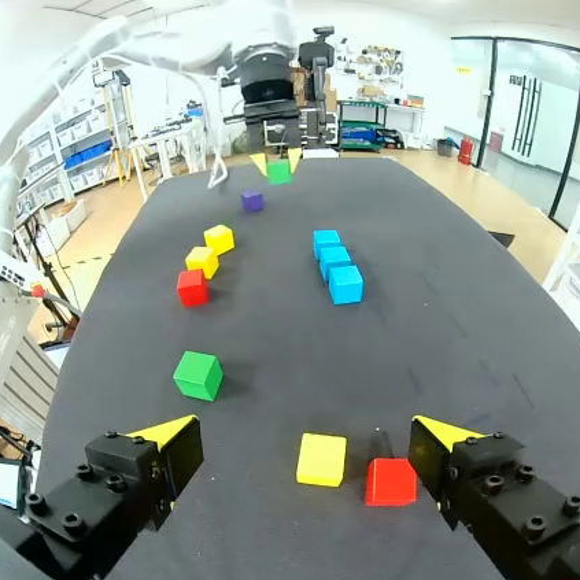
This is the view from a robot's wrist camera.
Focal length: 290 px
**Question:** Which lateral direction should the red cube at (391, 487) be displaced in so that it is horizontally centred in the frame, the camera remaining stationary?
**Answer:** left

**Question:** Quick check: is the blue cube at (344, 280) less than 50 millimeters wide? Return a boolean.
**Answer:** true

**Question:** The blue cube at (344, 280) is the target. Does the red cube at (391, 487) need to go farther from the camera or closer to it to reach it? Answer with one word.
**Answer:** farther

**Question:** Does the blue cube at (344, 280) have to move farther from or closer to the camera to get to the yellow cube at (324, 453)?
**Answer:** closer

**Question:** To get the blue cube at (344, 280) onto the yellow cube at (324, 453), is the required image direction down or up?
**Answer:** down

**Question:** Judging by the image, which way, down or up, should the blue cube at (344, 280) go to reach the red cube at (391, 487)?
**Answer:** down

